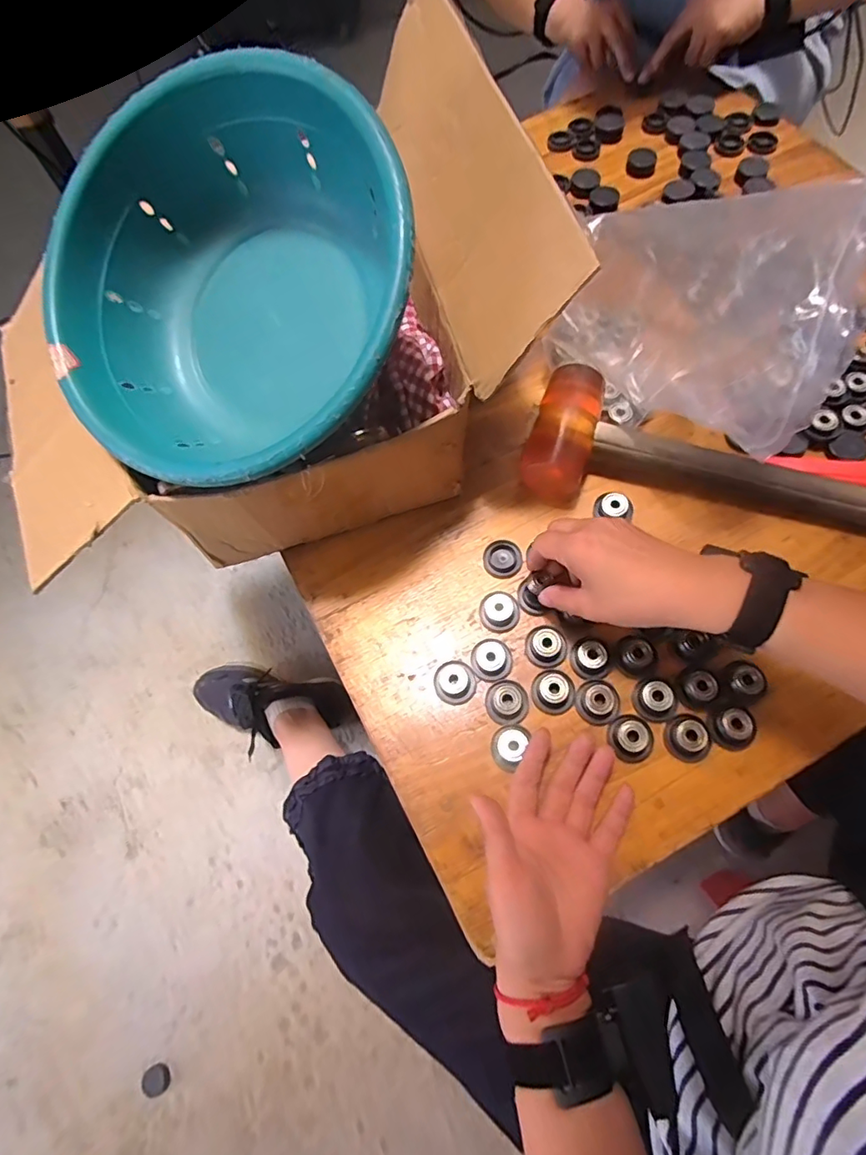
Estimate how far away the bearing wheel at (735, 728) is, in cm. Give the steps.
Endpoints: (709, 728), (757, 728)
Actual span ≈ 3.5 cm
Span in the image = 757 - 709 = 48 px
Focal length ≈ 540 px
Depth = focal length × actual span / span in the image = 540 × 3.5 / 48 = 39.4 cm
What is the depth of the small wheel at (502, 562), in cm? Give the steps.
Endpoints: (482, 560), (523, 560)
Actual span ≈ 3.5 cm
Span in the image = 523 - 482 = 41 px
Depth = focal length × actual span / span in the image = 540 × 3.5 / 41 = 46.1 cm
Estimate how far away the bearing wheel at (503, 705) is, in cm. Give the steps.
Endpoints: (506, 681), (506, 724)
Actual span ≈ 3.3 cm
Span in the image = 724 - 681 = 43 px
Depth = focal length × actual span / span in the image = 540 × 3.3 / 43 = 41.4 cm
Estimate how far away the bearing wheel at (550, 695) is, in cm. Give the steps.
Endpoints: (553, 670), (553, 715)
Actual span ≈ 3.4 cm
Span in the image = 715 - 670 = 45 px
Depth = focal length × actual span / span in the image = 540 × 3.4 / 45 = 40.8 cm
